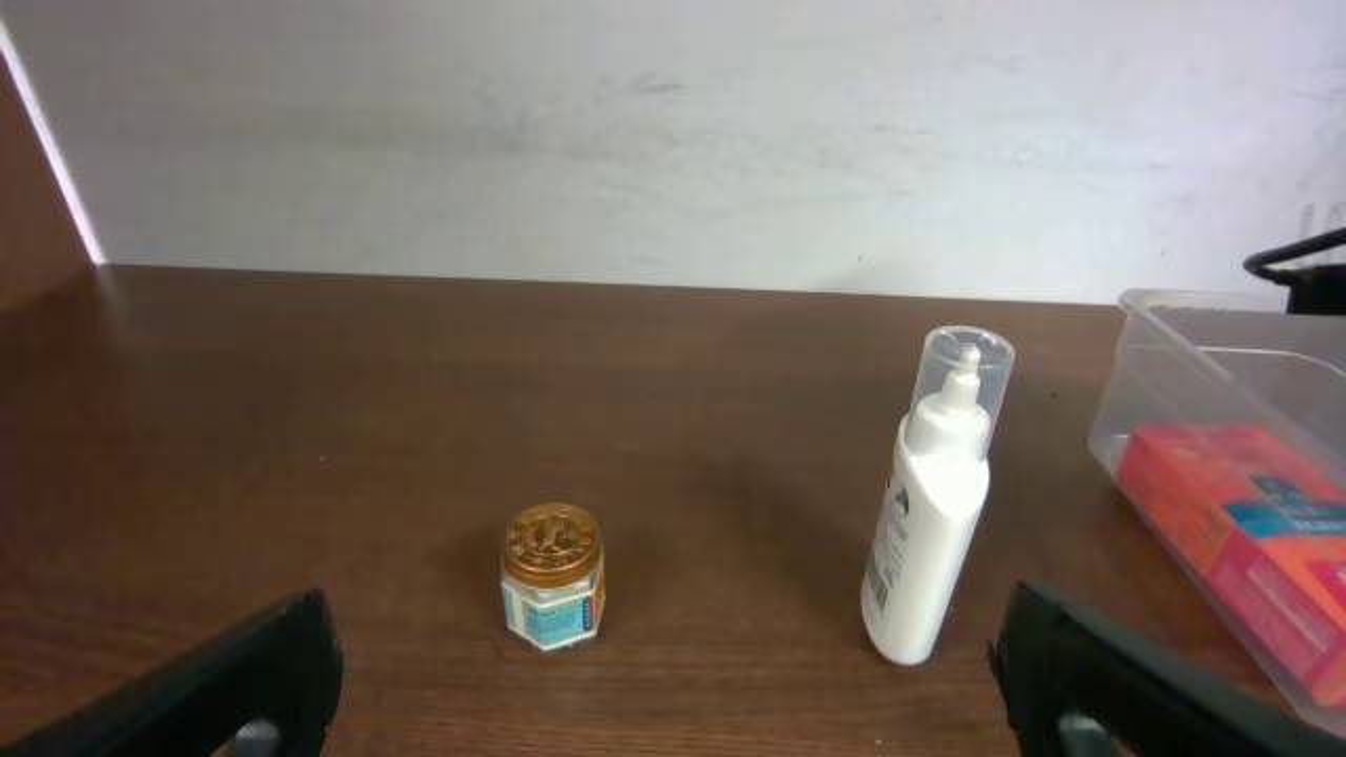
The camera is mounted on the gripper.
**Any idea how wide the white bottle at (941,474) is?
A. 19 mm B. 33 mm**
B. 33 mm

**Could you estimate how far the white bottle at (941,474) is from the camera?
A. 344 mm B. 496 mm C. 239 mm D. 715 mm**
C. 239 mm

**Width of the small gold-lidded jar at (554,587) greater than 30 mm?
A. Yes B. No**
A. Yes

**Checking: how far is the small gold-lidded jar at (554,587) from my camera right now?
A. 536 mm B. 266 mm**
B. 266 mm

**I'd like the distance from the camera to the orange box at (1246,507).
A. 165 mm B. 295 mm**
B. 295 mm

